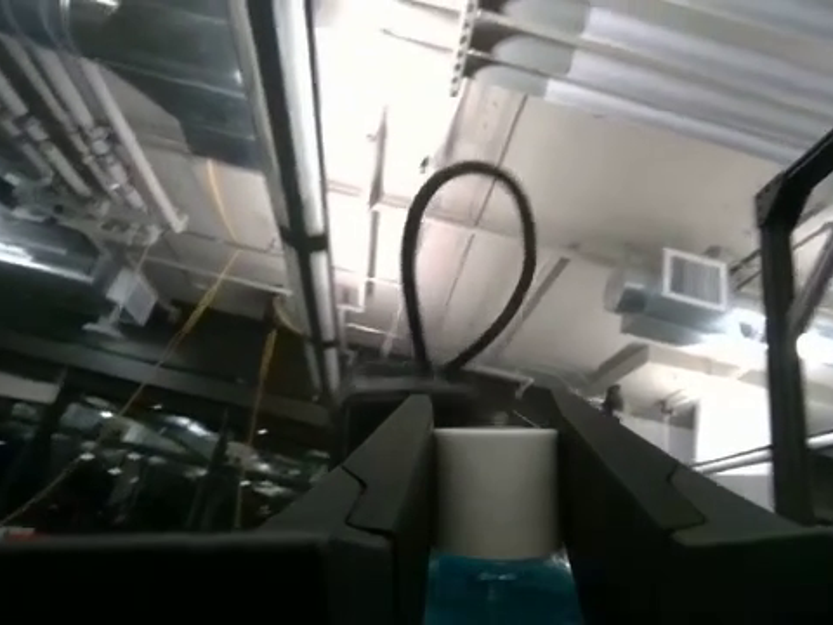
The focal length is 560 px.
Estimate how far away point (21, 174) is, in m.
3.37
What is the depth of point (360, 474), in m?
0.07
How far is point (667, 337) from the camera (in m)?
3.53
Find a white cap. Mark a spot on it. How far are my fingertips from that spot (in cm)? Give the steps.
Where the fingertips would meet: at (494, 416), depth ≈ 11.0 cm
White cap: at (495, 460), depth ≈ 8.7 cm
Forward = object depth - fingertip depth = 8.7 - 11.0 = -2.3 cm
Right of the fingertips ≈ -0.2 cm
Down from the fingertips ≈ 0.3 cm
Distance = √(forward² + right² + down²) = √((-2.3)² + (-0.2)² + 0.3²) = 2.3 cm
